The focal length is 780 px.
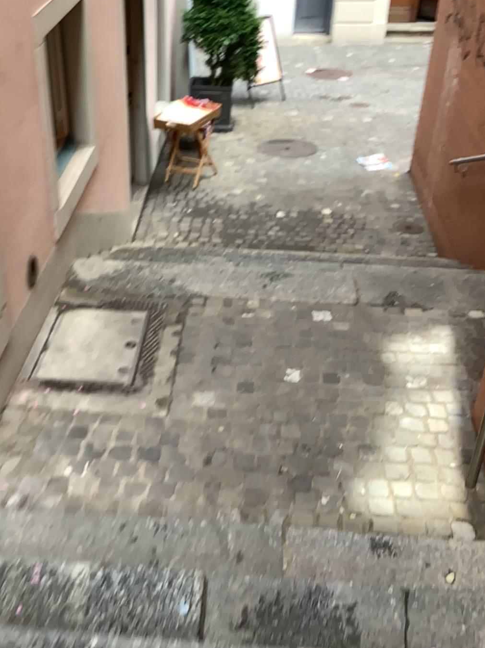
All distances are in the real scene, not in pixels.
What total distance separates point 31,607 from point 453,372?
239cm

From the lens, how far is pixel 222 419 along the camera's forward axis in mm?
3531

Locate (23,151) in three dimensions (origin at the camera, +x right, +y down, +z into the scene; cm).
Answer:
(-102, -80, 355)

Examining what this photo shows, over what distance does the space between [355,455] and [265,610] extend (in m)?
1.15

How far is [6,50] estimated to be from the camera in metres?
3.20

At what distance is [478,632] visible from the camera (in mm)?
2303

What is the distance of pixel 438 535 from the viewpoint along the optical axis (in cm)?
291

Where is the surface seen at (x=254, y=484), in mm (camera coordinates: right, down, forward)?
(48, 644, 3179)

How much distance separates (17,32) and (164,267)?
1768 mm

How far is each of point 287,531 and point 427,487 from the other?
682mm

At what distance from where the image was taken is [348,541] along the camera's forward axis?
2756 millimetres

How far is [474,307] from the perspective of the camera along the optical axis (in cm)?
443

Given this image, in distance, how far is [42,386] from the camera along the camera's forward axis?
3643 millimetres

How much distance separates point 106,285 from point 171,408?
3.93ft

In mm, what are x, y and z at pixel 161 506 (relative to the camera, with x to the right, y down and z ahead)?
(-314, 695, 3015)

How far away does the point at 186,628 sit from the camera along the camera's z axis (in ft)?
7.35

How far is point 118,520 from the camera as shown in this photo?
9.34 feet

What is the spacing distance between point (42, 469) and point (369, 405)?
1504mm
